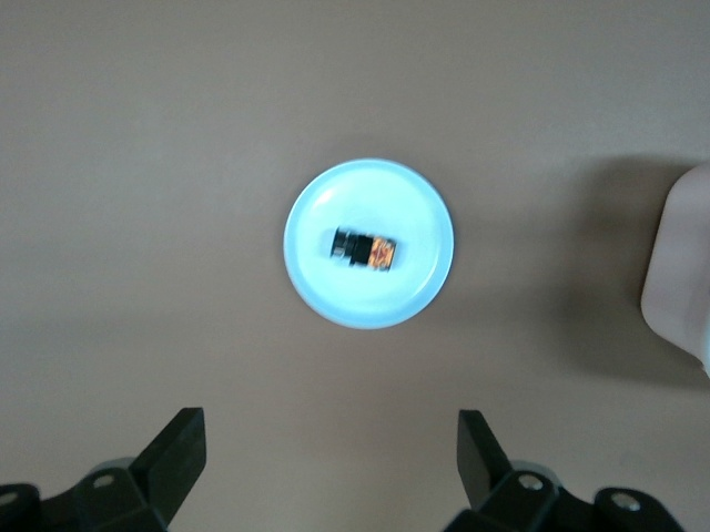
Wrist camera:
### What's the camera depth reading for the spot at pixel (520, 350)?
Around 507 mm.

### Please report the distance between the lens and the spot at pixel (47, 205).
Around 494 mm.

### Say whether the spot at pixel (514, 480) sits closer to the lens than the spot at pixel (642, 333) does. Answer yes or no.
Yes.

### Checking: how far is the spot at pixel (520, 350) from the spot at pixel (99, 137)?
Around 542 mm.

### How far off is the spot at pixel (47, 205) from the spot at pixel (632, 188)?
Around 665 mm.

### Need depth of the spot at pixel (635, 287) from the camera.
Around 489 mm.

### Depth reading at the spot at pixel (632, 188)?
Around 471 mm.

